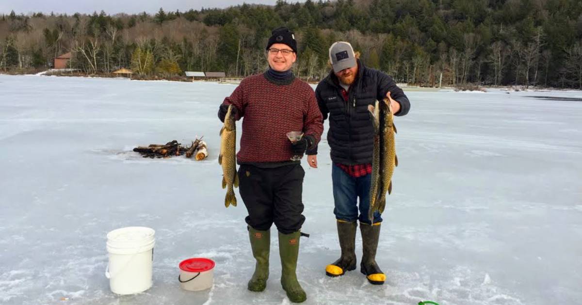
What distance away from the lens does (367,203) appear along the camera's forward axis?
3545 mm

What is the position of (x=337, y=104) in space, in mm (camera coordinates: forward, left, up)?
(3521, -382, 396)

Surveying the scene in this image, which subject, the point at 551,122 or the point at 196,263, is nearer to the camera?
the point at 196,263

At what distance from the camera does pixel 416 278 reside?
362 centimetres

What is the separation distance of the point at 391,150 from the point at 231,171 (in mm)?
1148

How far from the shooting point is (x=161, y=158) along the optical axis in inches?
332

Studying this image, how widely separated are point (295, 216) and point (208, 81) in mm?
69092

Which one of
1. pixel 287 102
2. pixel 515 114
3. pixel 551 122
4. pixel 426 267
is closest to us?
pixel 287 102

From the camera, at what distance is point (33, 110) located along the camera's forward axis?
15.5 metres

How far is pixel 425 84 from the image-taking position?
75812mm

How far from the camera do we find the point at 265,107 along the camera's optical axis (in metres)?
3.14

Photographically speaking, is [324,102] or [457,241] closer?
[324,102]

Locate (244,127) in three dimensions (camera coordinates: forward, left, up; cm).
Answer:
(328, 36, 19)

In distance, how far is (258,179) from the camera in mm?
3186

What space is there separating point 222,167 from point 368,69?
1.43 metres

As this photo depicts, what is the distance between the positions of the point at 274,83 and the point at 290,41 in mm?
328

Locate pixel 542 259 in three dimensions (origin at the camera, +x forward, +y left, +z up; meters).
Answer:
(4.07, -2.37, -1.01)

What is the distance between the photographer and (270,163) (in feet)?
10.4

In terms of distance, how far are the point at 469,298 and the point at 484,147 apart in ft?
25.9

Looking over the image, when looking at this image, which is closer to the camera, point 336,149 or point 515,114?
point 336,149

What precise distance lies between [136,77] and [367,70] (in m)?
68.9

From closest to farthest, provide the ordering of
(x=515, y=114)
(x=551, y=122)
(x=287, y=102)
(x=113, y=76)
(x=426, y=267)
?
(x=287, y=102) → (x=426, y=267) → (x=551, y=122) → (x=515, y=114) → (x=113, y=76)

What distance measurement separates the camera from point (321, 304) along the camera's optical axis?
125 inches
